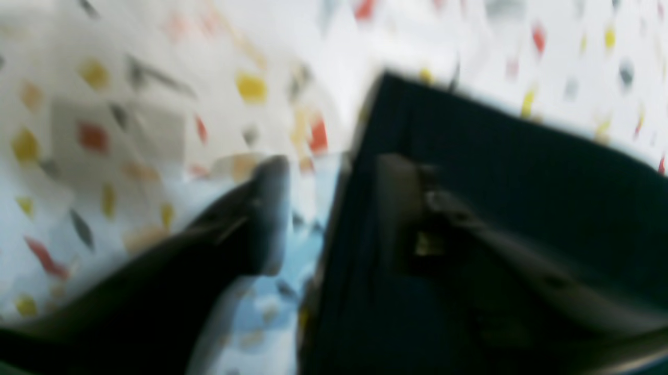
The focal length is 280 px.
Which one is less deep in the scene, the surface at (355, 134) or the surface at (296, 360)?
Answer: the surface at (355, 134)
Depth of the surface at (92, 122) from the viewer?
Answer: about 11.5 centimetres
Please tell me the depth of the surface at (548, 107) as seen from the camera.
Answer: about 14.8 centimetres
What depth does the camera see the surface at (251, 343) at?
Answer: about 15.1 centimetres
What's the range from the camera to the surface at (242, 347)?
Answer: about 15.1 centimetres
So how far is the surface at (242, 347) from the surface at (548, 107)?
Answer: about 20.7 centimetres
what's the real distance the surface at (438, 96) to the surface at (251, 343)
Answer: about 15.8 centimetres
